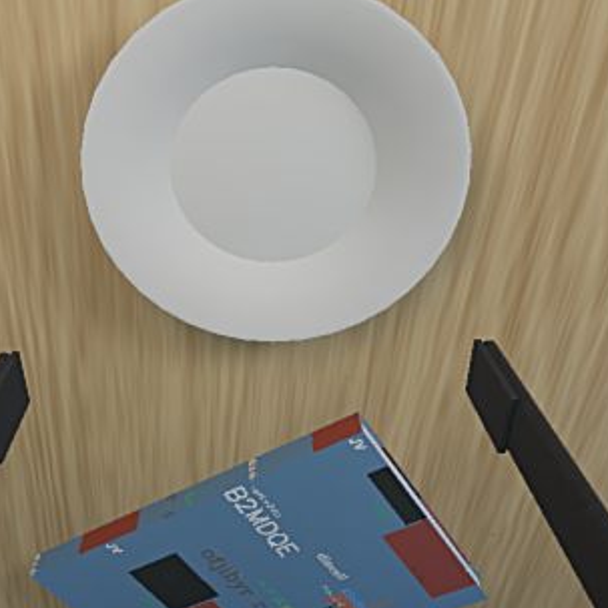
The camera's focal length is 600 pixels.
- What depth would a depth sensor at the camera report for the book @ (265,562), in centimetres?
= 38.0
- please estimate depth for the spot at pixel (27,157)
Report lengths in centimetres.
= 24.8
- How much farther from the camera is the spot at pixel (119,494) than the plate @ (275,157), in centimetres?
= 11.3
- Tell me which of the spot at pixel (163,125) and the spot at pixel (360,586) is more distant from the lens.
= spot at pixel (360,586)
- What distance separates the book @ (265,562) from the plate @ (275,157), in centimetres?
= 25.1
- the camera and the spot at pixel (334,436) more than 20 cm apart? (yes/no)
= yes
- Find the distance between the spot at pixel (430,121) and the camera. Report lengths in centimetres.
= 23.7
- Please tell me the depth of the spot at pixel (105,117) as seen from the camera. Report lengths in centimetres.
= 22.5
